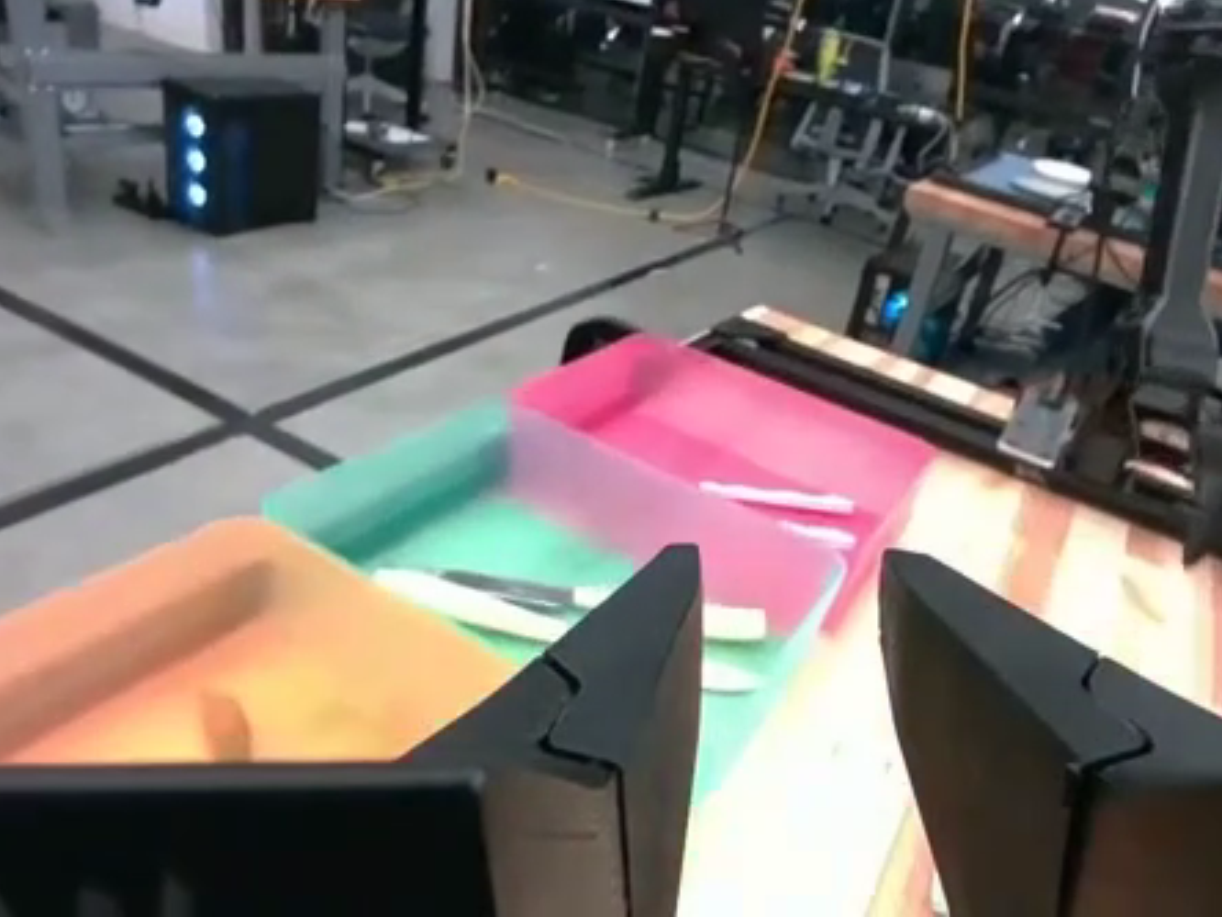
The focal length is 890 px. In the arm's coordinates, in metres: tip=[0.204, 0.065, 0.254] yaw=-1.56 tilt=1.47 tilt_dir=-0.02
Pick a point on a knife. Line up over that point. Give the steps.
Knife: pixel (733, 623)
Going straight down, the gripper lands: below the picture
Offset right in the picture ≈ 0.058 m
Offset up in the picture ≈ 0.311 m
Picture right, in the arm's axes = (cos(yaw), sin(yaw)) = (cos(-1.56), sin(-1.56)) = (0.011, -1.000)
Picture up, in the arm's axes = (-sin(yaw), cos(yaw)) = (1.000, 0.011)
Move = offset right * picture right + offset up * picture up = 0.058 * (0.011, -1.000) + 0.311 * (1.000, 0.011) = (0.312, -0.055) m
Target = tip + move = (0.204, 0.065) + (0.312, -0.055) = (0.516, 0.010) m
Length of the move = sqrt(0.312^2 + (-0.055)^2) = 0.317 m
Lined up to begin with (within 0.02 m)? 0.317 >= 0.02, so no
